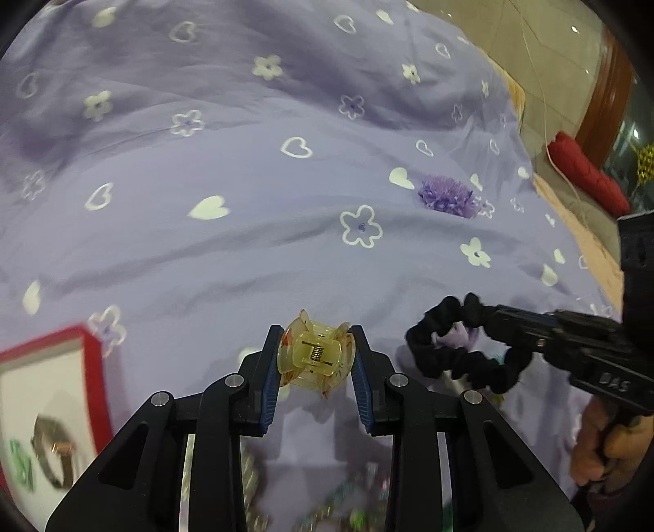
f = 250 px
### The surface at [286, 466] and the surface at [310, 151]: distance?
12.5 inches

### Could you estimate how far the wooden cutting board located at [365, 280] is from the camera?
Not found

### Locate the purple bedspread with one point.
[245, 172]

